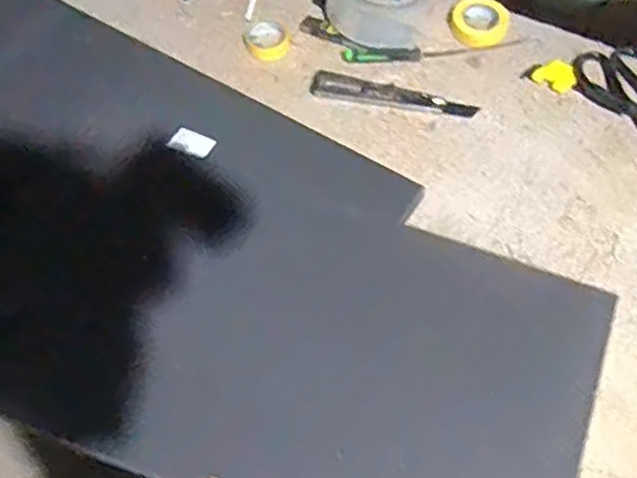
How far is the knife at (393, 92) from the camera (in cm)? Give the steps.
Edges: (310, 82), (476, 114)
Real size across the view ≈ 18.9 cm
Size in the image = √((476 − 310)² + (114 − 82)²) = 169 px
Focal length ≈ 660 px
Depth = focal length × real size / size in the image = 660 × 18.9 / 169 = 73.8 cm
